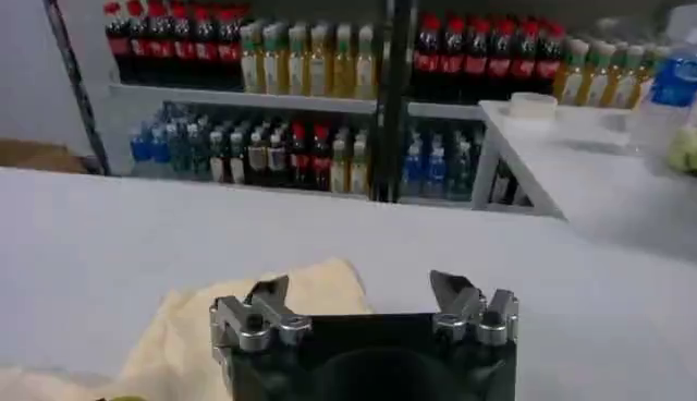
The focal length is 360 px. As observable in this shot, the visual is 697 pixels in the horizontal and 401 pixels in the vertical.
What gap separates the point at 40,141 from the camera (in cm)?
200.9

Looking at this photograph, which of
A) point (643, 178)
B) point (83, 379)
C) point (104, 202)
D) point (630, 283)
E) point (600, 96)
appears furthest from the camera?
point (600, 96)

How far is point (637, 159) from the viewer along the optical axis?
2.088 ft

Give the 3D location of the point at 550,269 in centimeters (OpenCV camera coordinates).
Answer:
(19.6, 6.2, 35.6)

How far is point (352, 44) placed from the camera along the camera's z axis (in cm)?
109.3

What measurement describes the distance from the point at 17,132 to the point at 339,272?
99.53 inches

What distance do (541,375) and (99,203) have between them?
48.1 centimetres

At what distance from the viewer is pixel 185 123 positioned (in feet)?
4.180

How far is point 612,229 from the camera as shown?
428 millimetres

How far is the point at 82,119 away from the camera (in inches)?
75.84

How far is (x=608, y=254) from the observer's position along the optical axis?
15.07 inches

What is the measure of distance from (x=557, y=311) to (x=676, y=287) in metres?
0.140

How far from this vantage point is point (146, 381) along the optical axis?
235 millimetres

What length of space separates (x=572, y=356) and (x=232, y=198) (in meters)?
0.379

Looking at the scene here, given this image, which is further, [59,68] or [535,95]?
[59,68]

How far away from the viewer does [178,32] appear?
1.103 metres

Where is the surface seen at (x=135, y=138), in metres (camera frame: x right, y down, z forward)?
(-0.764, -0.241, 1.260)

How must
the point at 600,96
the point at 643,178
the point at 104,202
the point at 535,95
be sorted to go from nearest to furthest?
the point at 104,202 < the point at 643,178 < the point at 535,95 < the point at 600,96

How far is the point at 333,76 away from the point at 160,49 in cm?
55.2

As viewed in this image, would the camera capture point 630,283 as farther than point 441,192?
No

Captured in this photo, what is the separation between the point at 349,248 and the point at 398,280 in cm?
6.4

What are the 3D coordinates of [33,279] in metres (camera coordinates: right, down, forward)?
(-0.277, 0.062, 0.310)

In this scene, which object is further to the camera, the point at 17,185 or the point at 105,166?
the point at 105,166
